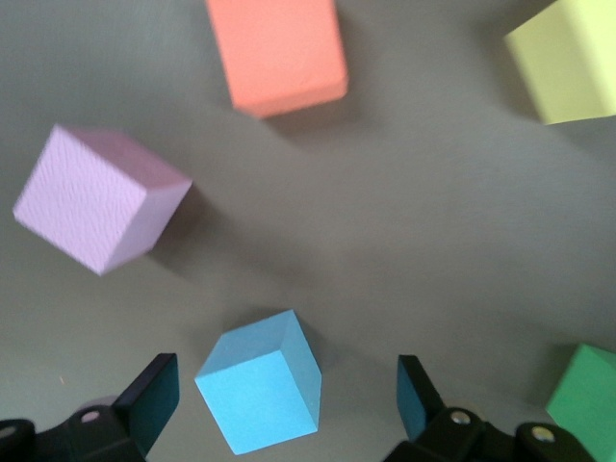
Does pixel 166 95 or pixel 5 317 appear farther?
pixel 5 317

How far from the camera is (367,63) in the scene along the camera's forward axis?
0.787 ft

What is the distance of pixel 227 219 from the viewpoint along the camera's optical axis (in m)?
0.269

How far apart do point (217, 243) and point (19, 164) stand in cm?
15.6

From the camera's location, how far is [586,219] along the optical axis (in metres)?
0.252

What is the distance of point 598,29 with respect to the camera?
0.569 ft

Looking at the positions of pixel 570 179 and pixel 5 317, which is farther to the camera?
pixel 5 317

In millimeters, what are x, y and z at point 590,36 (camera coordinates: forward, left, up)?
(174, -131, 94)

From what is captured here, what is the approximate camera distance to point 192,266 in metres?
0.279

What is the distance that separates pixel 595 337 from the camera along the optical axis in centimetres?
27.0

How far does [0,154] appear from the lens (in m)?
0.270

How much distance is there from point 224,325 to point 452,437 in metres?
0.223

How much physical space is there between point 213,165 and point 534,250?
233 mm

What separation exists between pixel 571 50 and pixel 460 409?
186mm

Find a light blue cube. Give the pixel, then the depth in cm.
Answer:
(261, 382), 22.6 cm

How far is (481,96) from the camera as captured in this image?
0.240 m

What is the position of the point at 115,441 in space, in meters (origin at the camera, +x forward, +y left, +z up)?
(0.087, 0.046, -0.048)

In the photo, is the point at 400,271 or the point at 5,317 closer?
the point at 400,271
